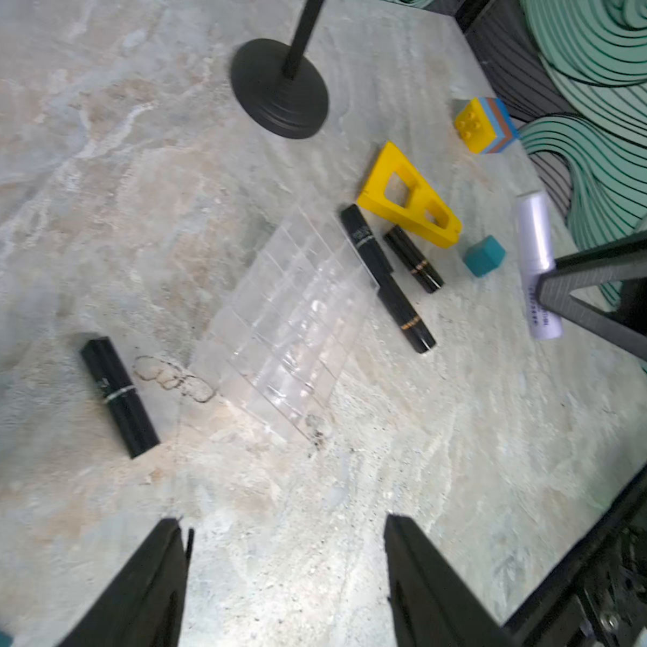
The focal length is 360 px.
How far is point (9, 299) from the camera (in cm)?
23.7
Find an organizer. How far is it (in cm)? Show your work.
Location: (290, 331)
Opposite edges: (241, 282), (349, 350)
Span in pixels = sqrt((349 - 241)^2 + (350 - 282)^2) = 128 px
Actual span: about 11.3 cm
Distance from the camera = focal length * actual span / span in pixels = 360 * 11.3 / 128 = 31.8 cm
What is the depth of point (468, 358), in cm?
39.0
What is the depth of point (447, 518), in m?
0.318
